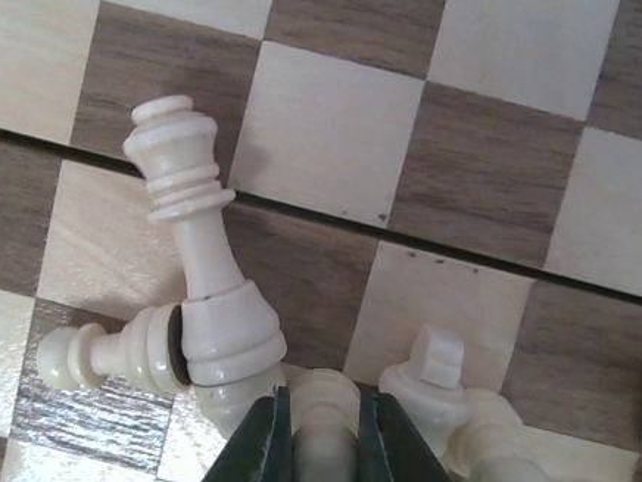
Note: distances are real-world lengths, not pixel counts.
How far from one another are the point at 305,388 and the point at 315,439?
0.018 metres

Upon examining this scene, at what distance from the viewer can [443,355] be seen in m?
0.102

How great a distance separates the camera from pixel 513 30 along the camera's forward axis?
0.104 m

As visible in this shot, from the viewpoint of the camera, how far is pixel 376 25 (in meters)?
0.104

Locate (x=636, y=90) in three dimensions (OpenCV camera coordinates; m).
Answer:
(0.058, -0.028, 0.106)

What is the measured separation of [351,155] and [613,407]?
0.071 meters

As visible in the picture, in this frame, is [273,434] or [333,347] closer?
[273,434]

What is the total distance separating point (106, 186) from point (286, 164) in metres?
0.034

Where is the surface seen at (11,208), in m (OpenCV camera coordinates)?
(-0.059, -0.006, 0.107)

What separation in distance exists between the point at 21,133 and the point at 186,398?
0.060 metres

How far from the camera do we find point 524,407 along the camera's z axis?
114 mm

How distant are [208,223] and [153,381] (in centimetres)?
2.8

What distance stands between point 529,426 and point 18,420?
0.332 ft

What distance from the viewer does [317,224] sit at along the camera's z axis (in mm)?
108

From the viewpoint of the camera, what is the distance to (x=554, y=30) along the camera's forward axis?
0.104 meters

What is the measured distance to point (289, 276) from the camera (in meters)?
0.110

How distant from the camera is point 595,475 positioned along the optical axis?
116 millimetres

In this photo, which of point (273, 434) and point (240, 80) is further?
point (240, 80)

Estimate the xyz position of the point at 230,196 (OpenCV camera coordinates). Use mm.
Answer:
(-15, -8, 98)

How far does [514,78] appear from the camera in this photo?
0.346 ft
